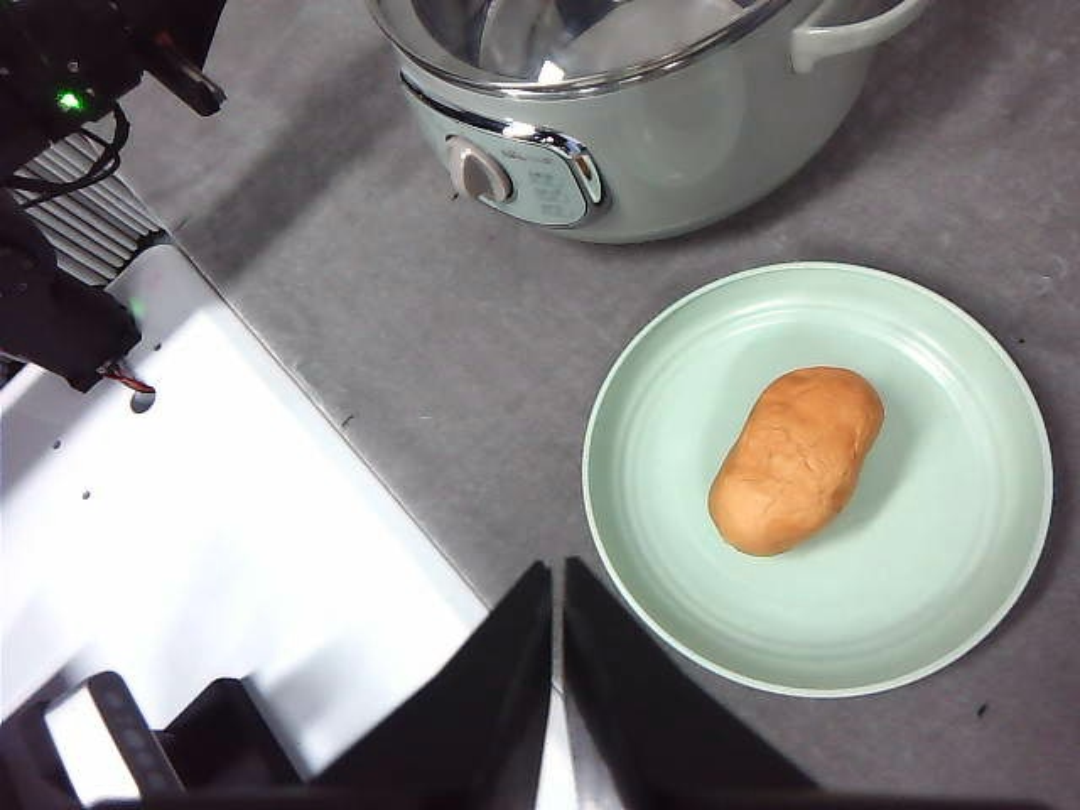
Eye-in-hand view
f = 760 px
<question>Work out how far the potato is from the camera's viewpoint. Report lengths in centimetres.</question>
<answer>31.6</answer>
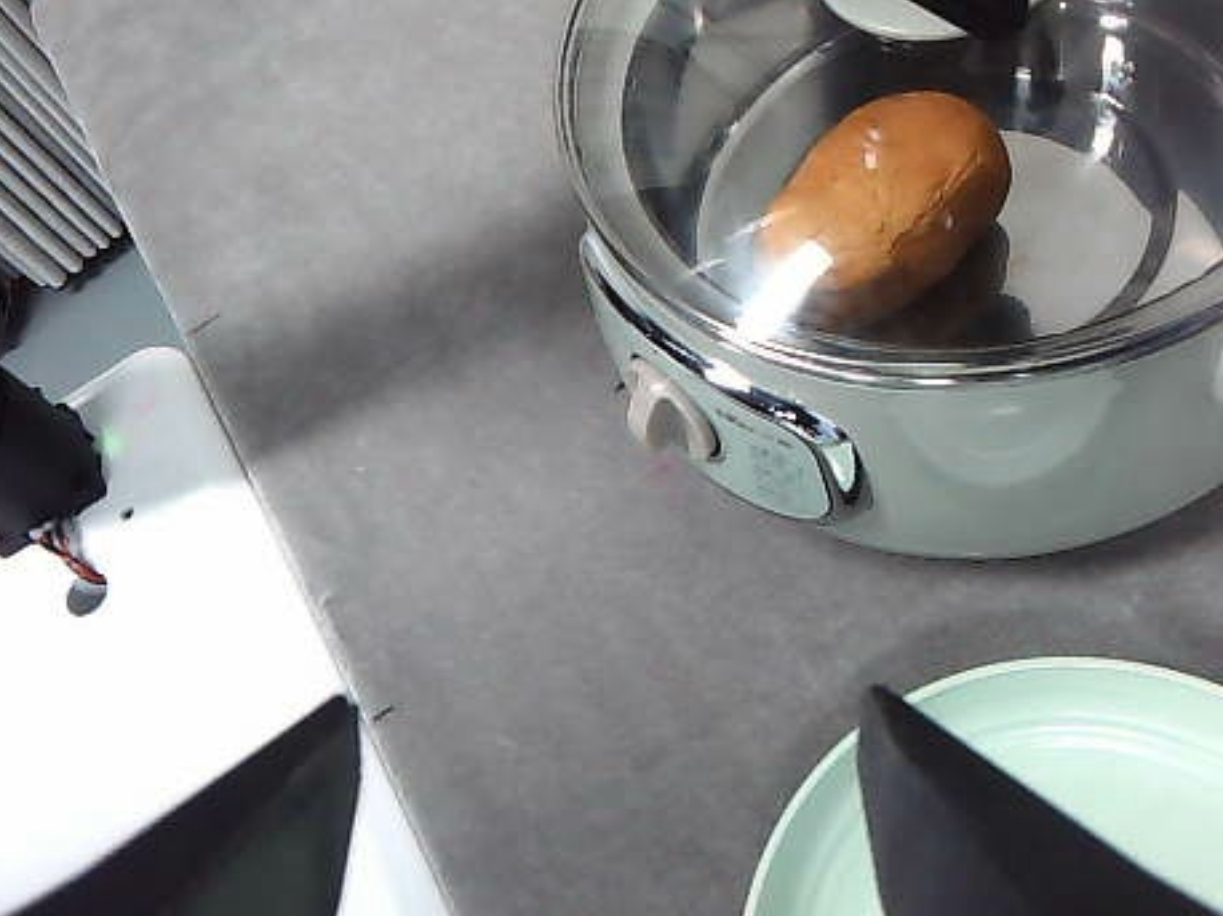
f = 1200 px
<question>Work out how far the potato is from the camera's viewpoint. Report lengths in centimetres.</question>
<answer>37.5</answer>
